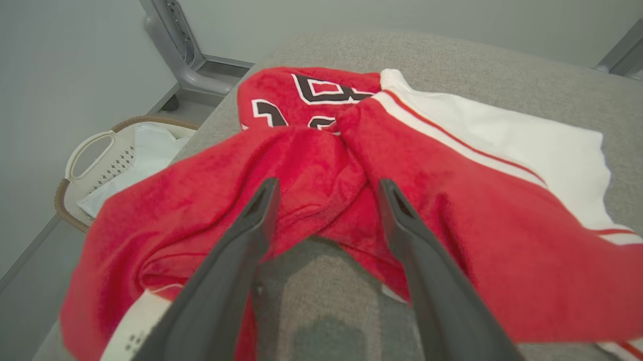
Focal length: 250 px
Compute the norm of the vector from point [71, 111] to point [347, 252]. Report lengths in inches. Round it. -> approx. 23in
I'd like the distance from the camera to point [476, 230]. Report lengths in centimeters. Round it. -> approx. 9cm
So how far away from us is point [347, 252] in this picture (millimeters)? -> approx. 123mm
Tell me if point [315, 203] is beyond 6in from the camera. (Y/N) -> N
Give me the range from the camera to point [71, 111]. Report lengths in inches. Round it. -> approx. 17in
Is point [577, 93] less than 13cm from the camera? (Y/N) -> N
